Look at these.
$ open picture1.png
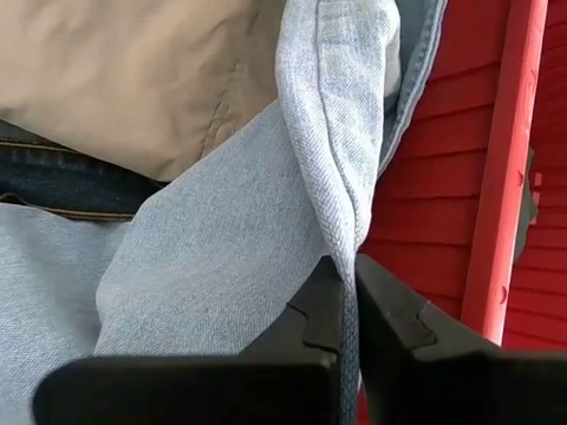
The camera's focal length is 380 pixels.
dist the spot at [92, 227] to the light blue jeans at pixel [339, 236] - 18.0 cm
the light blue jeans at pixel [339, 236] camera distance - 9.5 cm
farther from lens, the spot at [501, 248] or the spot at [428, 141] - the spot at [428, 141]
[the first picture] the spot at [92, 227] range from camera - 22.5 cm
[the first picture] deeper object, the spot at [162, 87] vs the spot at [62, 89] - the spot at [162, 87]
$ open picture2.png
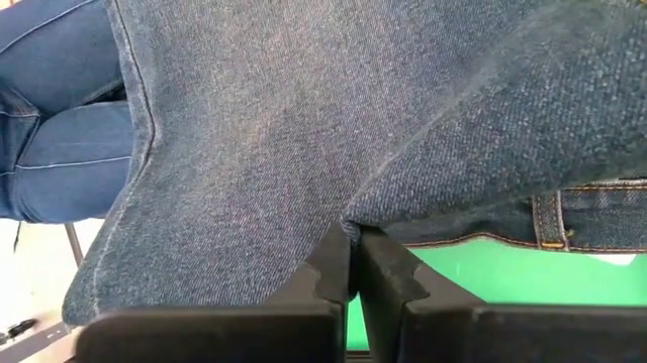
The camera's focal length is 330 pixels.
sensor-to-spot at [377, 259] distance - 7.4 cm
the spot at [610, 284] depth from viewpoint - 18.6 cm
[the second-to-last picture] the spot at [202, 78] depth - 23.4 cm
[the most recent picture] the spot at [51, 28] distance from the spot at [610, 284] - 55.8 cm
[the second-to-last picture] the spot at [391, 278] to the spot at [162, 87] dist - 18.5 cm
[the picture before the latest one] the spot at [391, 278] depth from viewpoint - 8.4 cm
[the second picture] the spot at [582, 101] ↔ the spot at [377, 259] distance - 6.7 cm
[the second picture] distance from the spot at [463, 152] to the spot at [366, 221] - 3.3 cm
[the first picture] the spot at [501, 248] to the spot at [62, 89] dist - 23.9 cm
